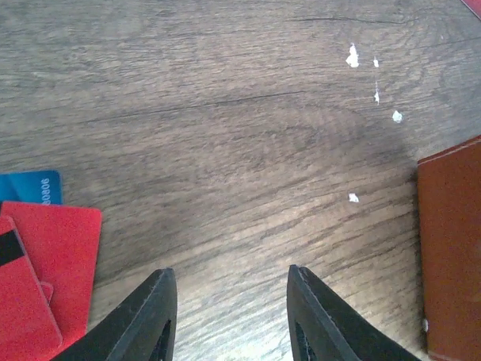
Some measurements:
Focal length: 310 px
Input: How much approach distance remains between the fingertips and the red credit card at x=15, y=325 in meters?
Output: 0.007 m
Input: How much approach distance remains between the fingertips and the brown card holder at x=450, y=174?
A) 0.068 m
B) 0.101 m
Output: A
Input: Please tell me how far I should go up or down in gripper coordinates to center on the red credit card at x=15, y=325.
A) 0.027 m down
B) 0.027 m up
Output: A
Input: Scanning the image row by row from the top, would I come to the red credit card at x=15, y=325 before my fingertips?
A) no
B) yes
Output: A
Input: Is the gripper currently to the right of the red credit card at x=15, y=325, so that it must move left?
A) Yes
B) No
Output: A
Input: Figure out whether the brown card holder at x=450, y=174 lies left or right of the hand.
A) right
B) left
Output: A
